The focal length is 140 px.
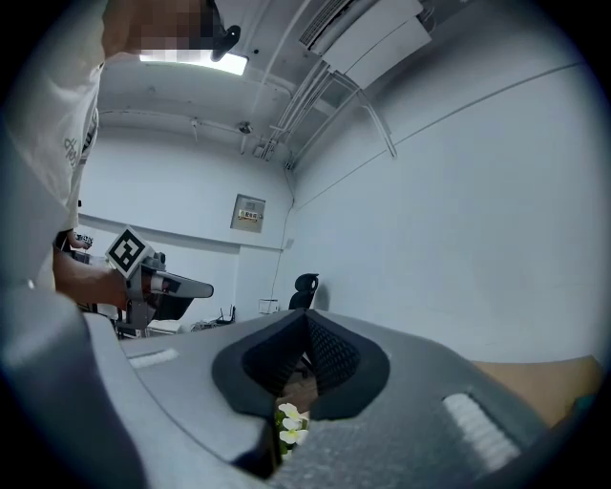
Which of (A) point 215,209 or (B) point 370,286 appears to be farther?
(A) point 215,209

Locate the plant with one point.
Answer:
(289, 425)

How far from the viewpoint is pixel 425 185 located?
66.5 centimetres

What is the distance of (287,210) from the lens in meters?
2.262

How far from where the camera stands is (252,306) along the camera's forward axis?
5.956ft

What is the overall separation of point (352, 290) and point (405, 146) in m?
1.118

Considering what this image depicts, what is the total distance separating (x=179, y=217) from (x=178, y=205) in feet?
0.541

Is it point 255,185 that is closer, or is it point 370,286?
point 370,286

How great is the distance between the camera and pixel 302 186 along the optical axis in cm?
210.4

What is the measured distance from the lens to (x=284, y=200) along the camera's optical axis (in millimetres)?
2267

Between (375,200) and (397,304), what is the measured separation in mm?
719

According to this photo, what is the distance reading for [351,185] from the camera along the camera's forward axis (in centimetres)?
121.6

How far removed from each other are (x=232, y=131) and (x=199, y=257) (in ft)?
6.030

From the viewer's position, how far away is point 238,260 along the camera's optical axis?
1874 mm

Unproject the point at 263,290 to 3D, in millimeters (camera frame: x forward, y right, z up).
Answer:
(1921, -594, -685)

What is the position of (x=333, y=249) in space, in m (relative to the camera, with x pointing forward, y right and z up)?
(1.313, 0.259, -0.073)

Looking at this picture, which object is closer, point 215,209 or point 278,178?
point 215,209

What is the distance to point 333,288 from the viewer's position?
123.4 cm
